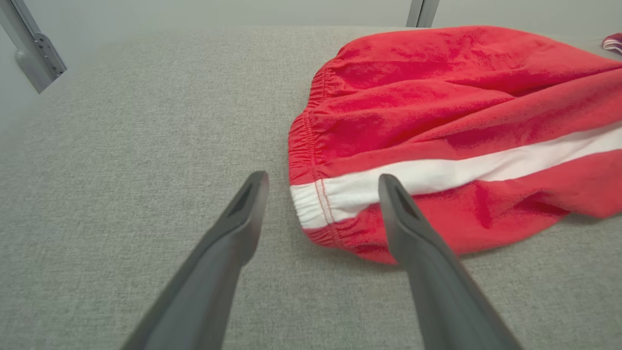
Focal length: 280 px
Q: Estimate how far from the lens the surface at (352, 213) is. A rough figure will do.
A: about 14cm
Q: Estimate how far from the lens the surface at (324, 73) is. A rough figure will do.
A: about 23cm
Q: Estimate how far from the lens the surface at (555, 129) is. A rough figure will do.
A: about 19cm
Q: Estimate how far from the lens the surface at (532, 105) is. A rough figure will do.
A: about 17cm
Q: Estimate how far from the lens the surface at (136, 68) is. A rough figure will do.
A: about 30cm
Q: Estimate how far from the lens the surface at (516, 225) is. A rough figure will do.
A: about 17cm
